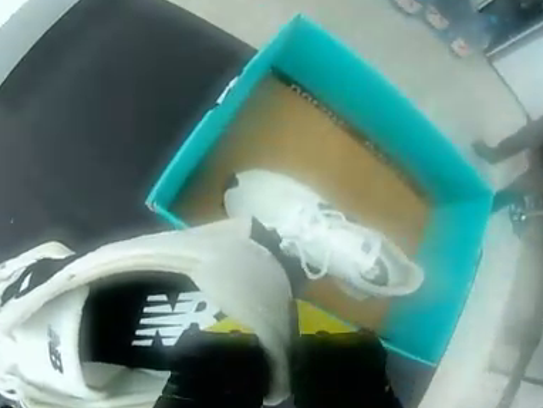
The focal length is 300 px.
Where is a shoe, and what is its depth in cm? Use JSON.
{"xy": [336, 246], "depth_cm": 34.7}
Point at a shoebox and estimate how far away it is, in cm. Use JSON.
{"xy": [310, 114], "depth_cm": 47.2}
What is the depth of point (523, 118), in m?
2.206
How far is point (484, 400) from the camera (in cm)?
157.0
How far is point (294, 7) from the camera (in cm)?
146.6
